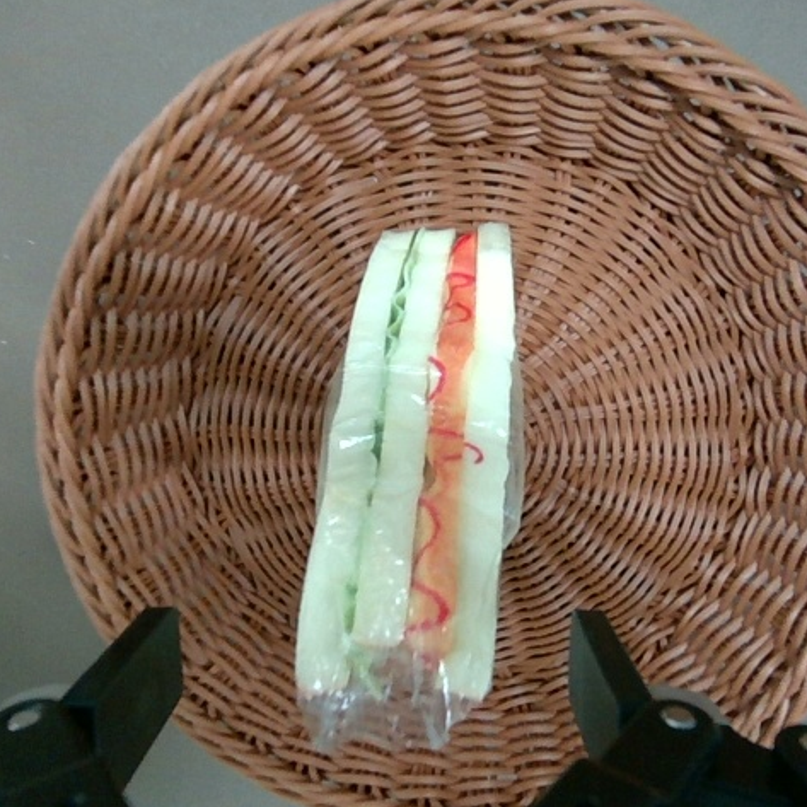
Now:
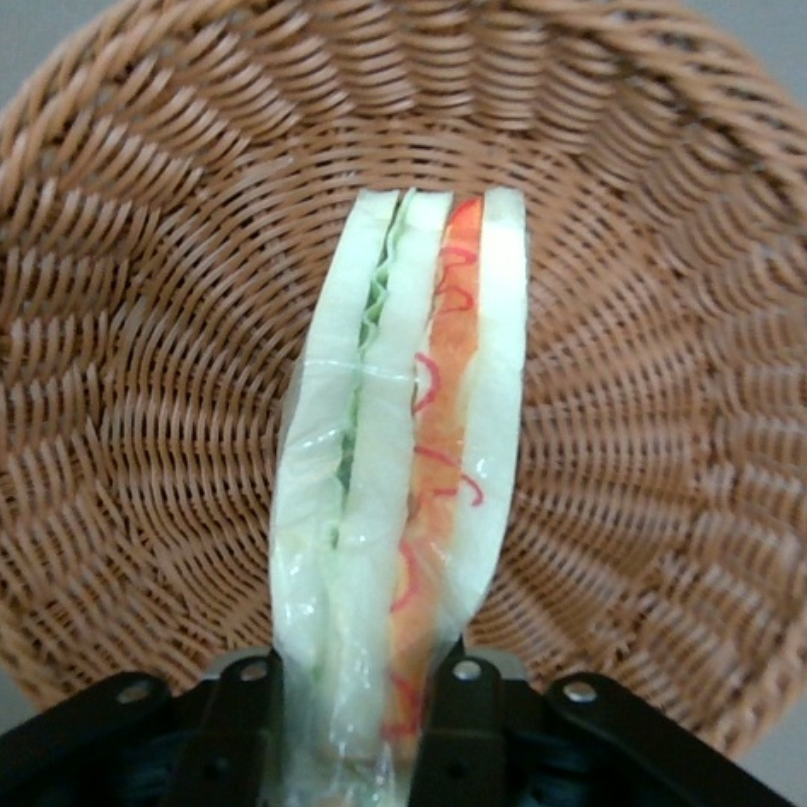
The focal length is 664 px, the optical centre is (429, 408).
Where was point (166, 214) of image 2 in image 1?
[263, 224]
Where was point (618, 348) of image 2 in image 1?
[664, 356]
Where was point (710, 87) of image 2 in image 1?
[756, 122]
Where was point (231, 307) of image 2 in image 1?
[316, 309]
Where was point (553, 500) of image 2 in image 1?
[600, 495]
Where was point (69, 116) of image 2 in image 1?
[198, 137]
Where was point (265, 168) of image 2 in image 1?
[353, 186]
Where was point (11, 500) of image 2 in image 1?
[113, 473]
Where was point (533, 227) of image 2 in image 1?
[592, 246]
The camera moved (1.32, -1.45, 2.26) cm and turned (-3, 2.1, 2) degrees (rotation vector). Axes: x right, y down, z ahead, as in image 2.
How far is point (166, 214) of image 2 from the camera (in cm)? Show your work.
Same point in image 1: (263, 224)
Lens distortion: small
Without the rotation = (263, 224) rotated by (3, -2.1, -2) degrees = (227, 190)
Parallax in x = 227 - 166 = 61 px
Pixels from centre = 227 - 429 = -202 px
Depth = (focal length × move right - pixels from centre × move ahead) / parallax = (664 × 1.32 - (-202) × 2.26) / 61 = (876.48 - (-456.52)) / 61 = 1333 / 61 = 21.9 cm
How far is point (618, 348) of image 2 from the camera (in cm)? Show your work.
Same point in image 1: (664, 356)
Lens distortion: small
Without the rotation = (664, 356) rotated by (3, -2.1, -2) degrees = (636, 314)
Parallax in y = 314 - 348 = -34 px
Pixels from centre = 314 - 408 = -94 px
Depth = (focal length × move down - pixels from centre × move ahead) / parallax = (664 × (-1.45) - (-94) × 2.26) / (-34) = (-962.8 - (-212.44)) / (-34) = -750.36 / (-34) = 22.1 cm
